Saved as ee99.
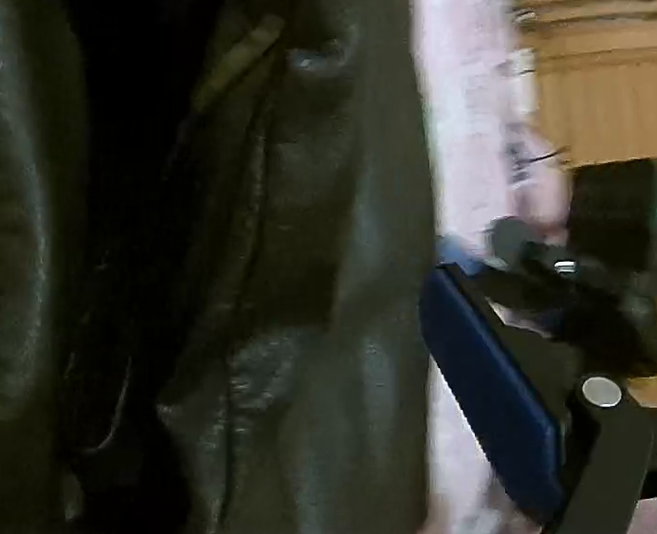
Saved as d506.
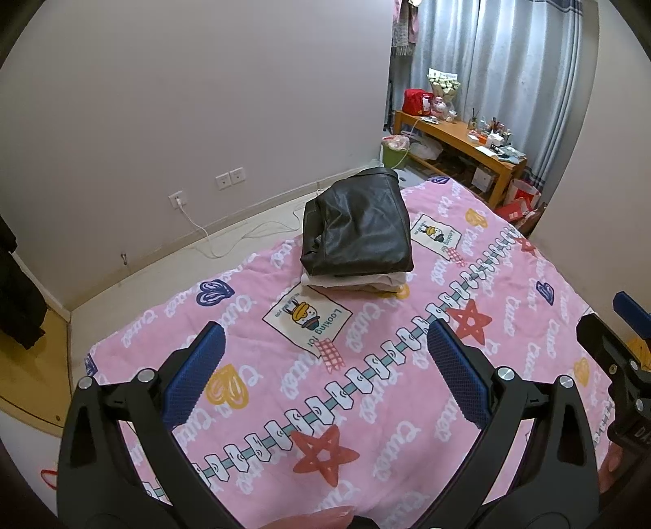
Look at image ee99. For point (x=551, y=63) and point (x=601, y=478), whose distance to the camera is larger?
point (x=551, y=63)

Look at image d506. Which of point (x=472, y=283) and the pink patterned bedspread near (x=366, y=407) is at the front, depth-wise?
pink patterned bedspread near (x=366, y=407)

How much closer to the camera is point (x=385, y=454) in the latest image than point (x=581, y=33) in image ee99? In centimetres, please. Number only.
76

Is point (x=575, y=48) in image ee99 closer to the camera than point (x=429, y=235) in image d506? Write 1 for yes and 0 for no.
0

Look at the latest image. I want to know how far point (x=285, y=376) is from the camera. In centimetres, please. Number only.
62

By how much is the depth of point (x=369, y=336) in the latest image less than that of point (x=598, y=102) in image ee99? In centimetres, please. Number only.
53

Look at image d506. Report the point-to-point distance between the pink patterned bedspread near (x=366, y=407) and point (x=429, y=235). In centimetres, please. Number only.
71

